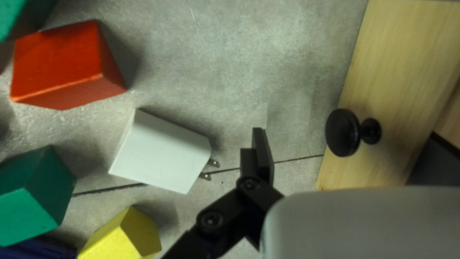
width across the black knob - 3 centimeters
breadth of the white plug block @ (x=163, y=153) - 5 centimeters
